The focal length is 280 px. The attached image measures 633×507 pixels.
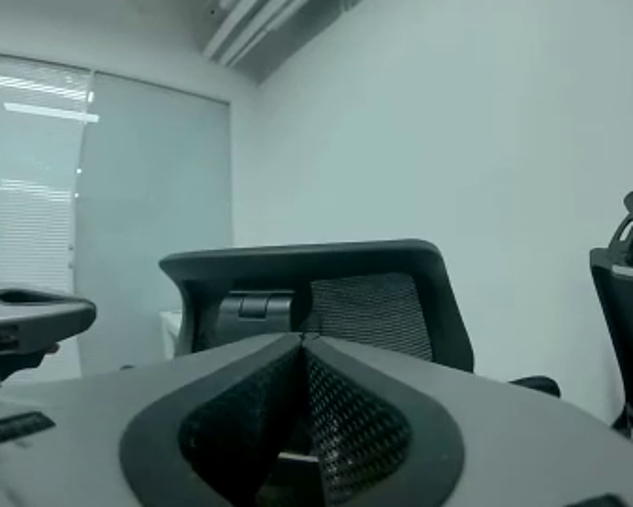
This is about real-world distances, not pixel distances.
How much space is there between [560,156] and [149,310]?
7.394ft

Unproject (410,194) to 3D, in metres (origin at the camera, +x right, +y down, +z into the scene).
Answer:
(0.462, -0.278, 1.333)

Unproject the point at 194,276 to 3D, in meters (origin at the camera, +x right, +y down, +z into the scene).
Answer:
(-0.114, 0.025, 0.258)

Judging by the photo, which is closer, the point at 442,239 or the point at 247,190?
the point at 442,239

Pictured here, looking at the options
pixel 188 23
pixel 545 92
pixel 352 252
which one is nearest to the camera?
pixel 352 252

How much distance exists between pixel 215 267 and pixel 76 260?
171.4 centimetres

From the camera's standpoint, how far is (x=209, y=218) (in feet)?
6.444

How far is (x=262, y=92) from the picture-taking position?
218.5cm

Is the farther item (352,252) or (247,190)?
(247,190)

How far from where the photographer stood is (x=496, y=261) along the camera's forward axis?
1.076m

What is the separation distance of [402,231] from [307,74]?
4.364 ft

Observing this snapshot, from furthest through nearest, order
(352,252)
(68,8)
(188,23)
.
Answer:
(188,23) > (68,8) > (352,252)

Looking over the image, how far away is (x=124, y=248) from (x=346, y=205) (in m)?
1.385

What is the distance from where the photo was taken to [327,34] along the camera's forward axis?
158.3 cm

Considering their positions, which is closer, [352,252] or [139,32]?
[352,252]

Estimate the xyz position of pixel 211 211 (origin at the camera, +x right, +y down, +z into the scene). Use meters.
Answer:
(-0.767, -0.291, 1.974)

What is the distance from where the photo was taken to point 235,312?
22.8cm

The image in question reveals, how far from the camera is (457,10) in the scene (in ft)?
3.175

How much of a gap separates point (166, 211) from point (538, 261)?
2.038 meters

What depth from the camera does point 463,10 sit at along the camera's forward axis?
949mm

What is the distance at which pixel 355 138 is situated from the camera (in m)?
1.526

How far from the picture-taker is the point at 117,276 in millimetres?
1532

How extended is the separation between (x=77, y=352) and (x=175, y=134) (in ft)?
5.086
